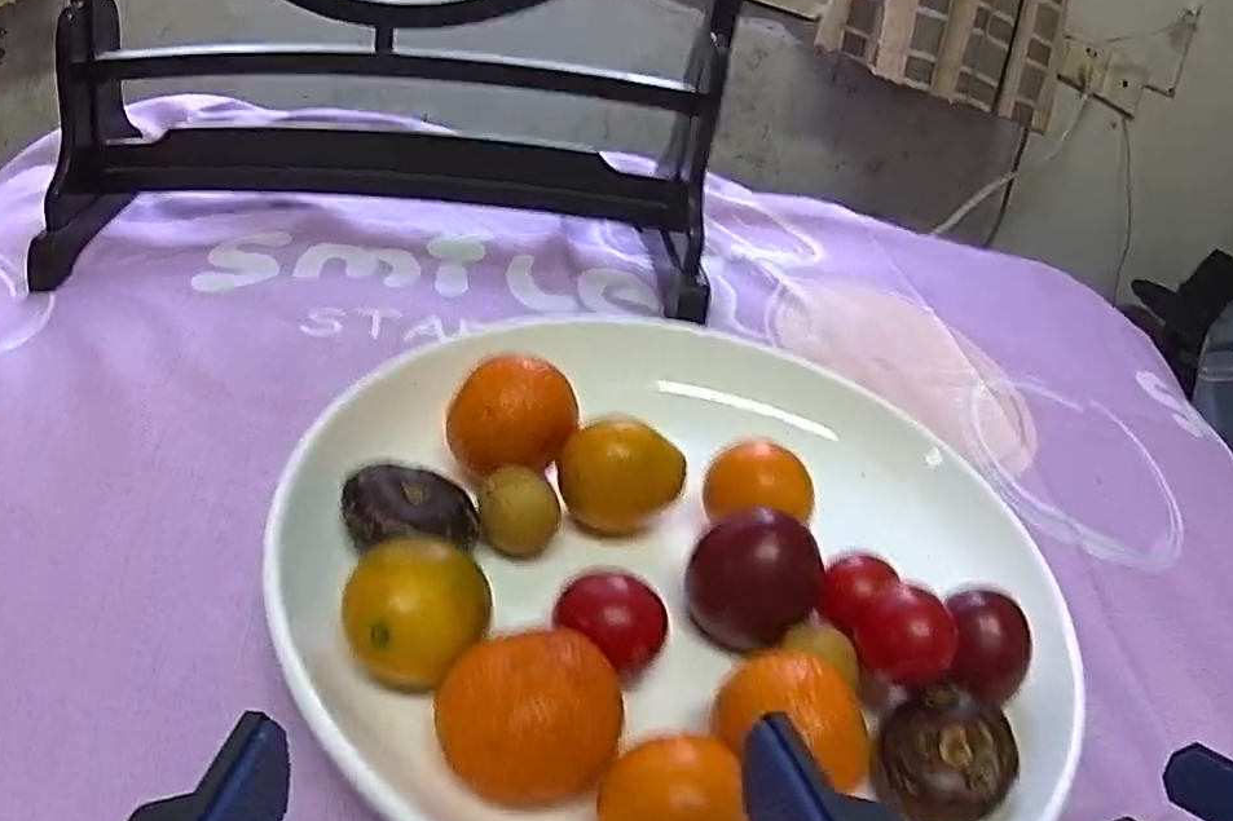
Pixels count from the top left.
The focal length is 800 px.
Query: To grasp the largest orange @ (527, 711), what opening width is needed? I need it in cm.
Result: roughly 4.3 cm
Query: Which is nearer in depth, the largest orange @ (527, 711) or the white plate?
Result: The largest orange is closer.
